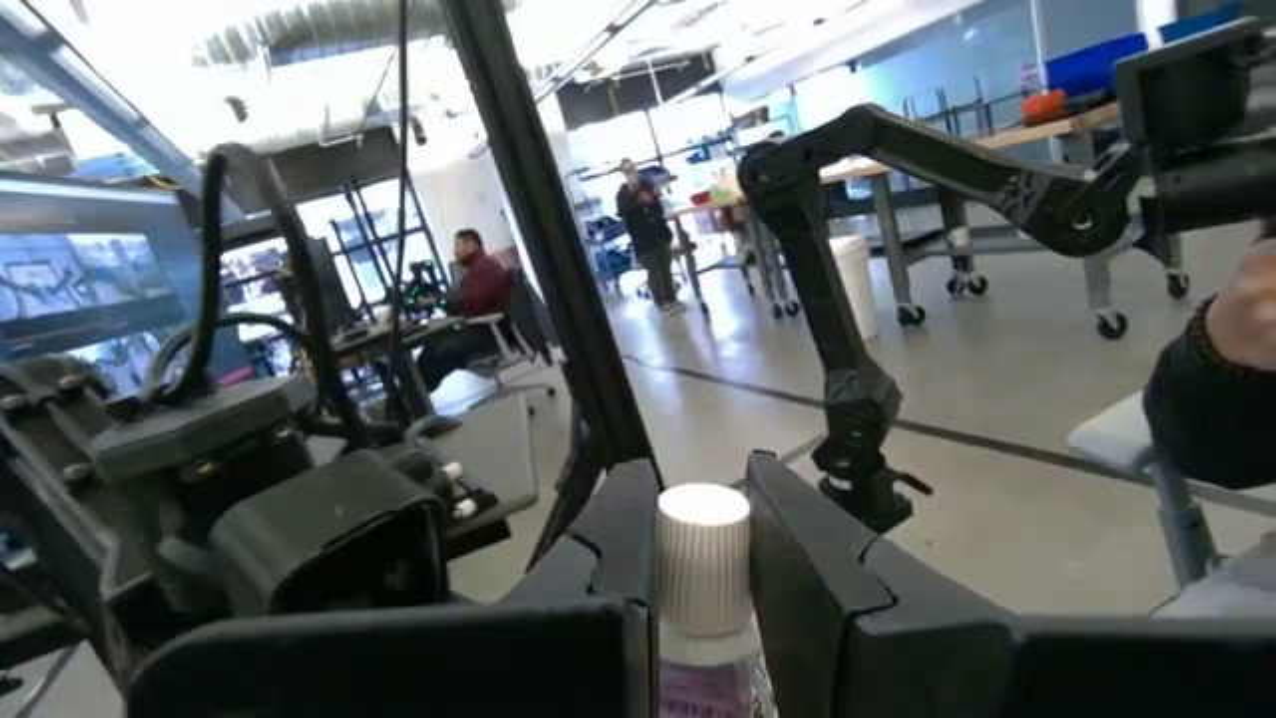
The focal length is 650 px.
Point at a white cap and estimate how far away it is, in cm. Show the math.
Pixel: (702, 521)
Endpoints: (702, 485), (705, 634)
Apparent size = √((705 - 702)² + (634 - 485)²) = 149 px
Actual size ≈ 2.1 cm
Distance = focal length · actual size / apparent size = 650 · 2.1 / 149 = 9.2 cm
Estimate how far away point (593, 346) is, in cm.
49.9
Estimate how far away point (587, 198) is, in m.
5.346
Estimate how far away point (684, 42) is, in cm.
529.2
